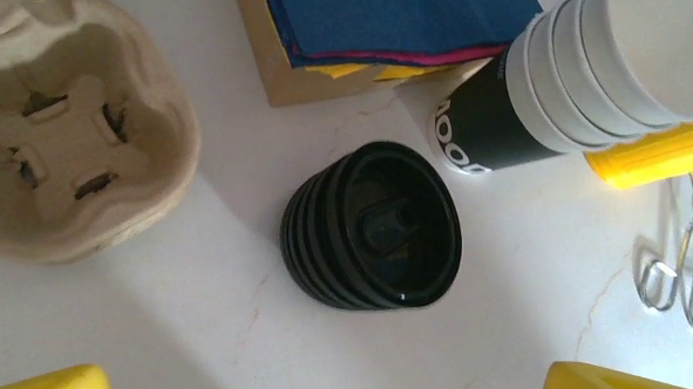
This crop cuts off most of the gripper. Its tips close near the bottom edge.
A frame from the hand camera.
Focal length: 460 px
Report the cardboard cup carrier near x=60, y=147's offset above or below the gripper's aim line in the end effector's frame. Answer in inches. Positive means down. -0.2
Does the cardboard cup carrier near x=60, y=147 appear on the left or right relative to the tool tip? left
how far is the cardboard cup carrier near x=60, y=147 in front of gripper along the direction its pointing
Answer in inches. 5.8
